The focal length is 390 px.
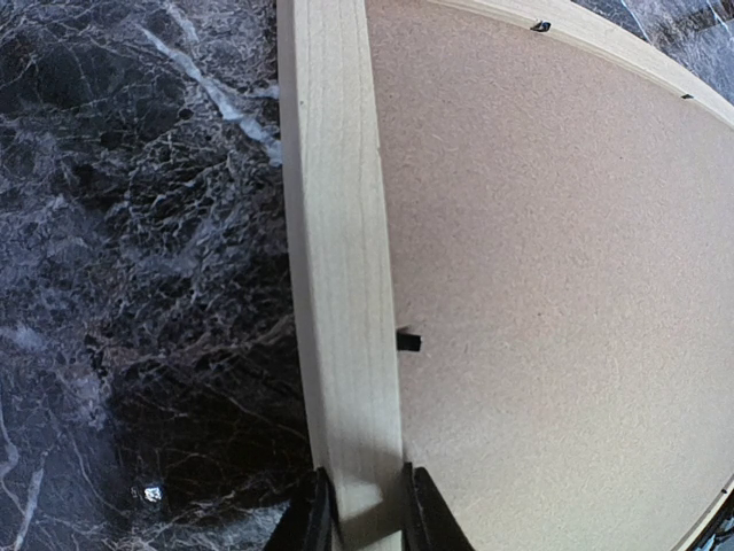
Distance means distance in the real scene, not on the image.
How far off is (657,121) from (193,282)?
212 mm

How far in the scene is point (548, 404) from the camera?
11.8cm

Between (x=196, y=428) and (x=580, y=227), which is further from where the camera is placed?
(x=580, y=227)

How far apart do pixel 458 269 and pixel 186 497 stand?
0.337 feet

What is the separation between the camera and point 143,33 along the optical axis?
0.09 m

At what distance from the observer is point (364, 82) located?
0.282 feet

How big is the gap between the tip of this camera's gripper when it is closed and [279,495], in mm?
30

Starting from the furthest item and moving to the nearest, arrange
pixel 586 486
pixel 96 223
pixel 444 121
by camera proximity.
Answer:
pixel 586 486, pixel 444 121, pixel 96 223

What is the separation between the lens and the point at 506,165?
4.47 inches

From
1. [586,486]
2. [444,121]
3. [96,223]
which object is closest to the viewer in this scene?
[96,223]

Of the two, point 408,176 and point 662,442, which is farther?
point 662,442

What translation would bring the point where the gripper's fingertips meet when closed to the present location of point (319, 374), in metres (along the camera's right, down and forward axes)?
(-0.011, -0.033, -0.009)

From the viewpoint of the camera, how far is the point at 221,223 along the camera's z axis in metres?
0.10

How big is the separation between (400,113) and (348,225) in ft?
0.13

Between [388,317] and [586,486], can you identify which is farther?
[586,486]

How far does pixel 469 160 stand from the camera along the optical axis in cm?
10.9

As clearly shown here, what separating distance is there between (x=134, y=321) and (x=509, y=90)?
0.437 feet

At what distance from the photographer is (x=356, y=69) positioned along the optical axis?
85 mm

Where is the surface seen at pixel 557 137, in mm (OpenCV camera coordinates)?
(71, -49, 121)

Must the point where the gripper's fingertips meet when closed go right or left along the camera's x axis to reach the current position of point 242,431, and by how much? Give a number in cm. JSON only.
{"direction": "left", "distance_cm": 3.4}

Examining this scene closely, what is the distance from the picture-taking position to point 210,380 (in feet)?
0.32

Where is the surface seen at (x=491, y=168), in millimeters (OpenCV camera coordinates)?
(41, -33, 111)

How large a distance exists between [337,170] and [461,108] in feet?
0.17

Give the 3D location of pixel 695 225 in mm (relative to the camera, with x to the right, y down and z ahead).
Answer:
(181, -28, 155)

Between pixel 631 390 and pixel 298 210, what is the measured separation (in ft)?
0.50

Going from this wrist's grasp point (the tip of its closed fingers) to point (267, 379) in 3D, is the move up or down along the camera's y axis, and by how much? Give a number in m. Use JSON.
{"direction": "up", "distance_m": 0.026}

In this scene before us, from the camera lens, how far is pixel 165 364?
0.09m
